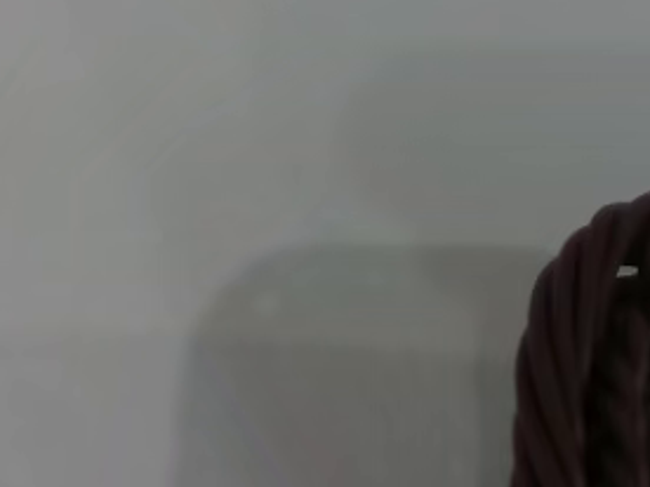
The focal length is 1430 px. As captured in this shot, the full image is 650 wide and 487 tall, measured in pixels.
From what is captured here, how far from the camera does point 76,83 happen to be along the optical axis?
0.920ft

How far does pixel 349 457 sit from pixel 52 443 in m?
0.053

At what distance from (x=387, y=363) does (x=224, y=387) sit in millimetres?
31

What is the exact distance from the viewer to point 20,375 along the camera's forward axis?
25.1 cm

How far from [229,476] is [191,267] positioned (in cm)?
4.1

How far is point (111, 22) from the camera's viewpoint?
0.289m

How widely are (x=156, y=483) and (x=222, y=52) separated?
0.302ft

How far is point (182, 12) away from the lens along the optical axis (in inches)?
11.56

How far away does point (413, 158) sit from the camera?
290 millimetres

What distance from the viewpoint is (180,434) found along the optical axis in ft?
0.828

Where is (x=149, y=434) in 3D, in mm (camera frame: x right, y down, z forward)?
(-31, 34, 251)

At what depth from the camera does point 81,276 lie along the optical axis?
26.2 centimetres

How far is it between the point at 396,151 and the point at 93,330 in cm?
7.3

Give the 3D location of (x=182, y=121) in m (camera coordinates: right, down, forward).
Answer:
(-0.028, -0.024, 0.282)

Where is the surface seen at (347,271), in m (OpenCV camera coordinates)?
(0.004, 0.005, 0.275)

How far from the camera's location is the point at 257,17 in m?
0.298

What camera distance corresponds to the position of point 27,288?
10.19 inches
